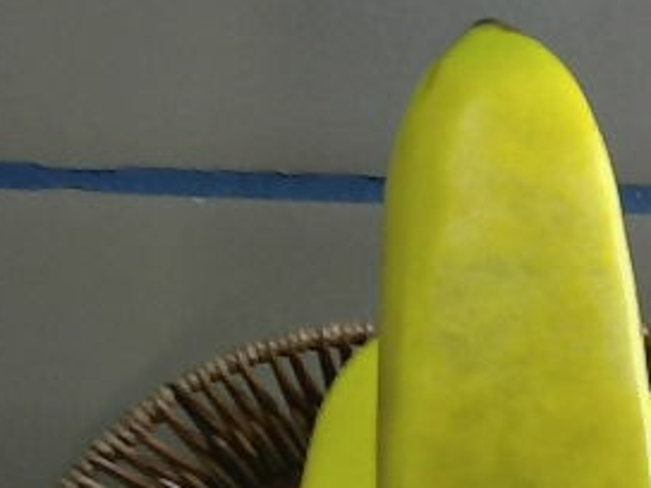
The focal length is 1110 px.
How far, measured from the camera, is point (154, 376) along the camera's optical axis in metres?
0.374

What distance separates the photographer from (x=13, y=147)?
400 mm

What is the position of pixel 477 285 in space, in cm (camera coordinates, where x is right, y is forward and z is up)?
(1.6, 11.8, -0.5)

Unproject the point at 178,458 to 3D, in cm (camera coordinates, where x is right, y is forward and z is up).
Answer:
(-4.4, 33.5, -6.4)

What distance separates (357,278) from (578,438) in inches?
10.39

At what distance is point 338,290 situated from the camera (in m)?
0.373

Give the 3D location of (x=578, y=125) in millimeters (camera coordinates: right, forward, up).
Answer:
(30, 131, 14)

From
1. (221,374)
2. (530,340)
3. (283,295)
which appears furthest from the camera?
(283,295)

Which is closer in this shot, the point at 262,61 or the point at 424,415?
the point at 424,415

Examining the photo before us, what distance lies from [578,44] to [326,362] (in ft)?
0.483

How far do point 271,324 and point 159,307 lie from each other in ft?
0.128

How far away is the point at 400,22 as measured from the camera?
15.45 inches

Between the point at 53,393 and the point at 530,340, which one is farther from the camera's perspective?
the point at 53,393

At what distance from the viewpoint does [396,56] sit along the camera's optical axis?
39.0 centimetres

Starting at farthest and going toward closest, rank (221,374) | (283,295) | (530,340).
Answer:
(283,295) > (221,374) > (530,340)

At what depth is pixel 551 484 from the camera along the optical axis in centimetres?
10.9

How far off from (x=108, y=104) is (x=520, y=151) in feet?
0.961

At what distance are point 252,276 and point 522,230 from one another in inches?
10.33

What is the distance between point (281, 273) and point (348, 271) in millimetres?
23

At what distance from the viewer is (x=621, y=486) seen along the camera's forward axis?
109 mm

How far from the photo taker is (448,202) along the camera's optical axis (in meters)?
0.125

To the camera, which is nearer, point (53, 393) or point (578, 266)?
point (578, 266)

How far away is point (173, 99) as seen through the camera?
1.301ft
